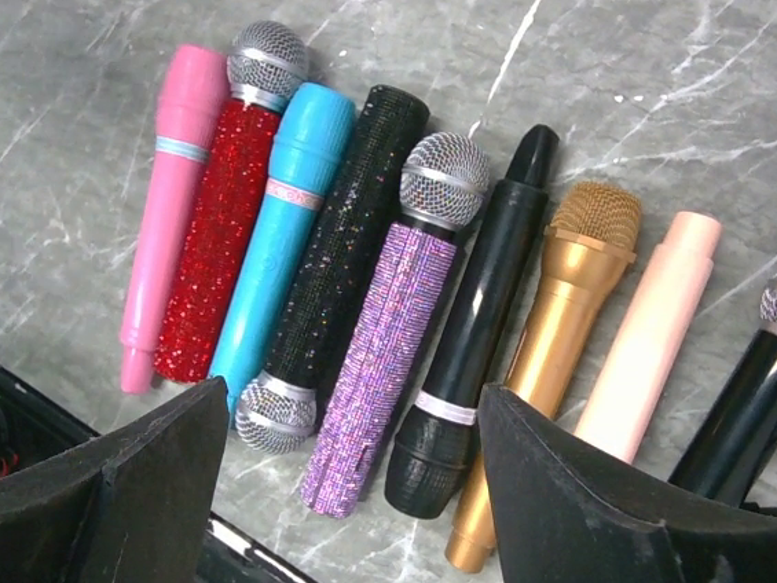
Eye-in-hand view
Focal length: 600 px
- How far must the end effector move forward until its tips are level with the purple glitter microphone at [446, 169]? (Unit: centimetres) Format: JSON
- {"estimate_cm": 19.0}
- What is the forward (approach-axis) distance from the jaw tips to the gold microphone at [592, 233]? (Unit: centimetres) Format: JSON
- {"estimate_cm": 15.2}
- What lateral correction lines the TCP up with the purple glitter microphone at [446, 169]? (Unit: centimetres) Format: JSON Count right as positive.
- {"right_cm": 4.4}
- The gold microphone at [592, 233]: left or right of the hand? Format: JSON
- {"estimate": "right"}
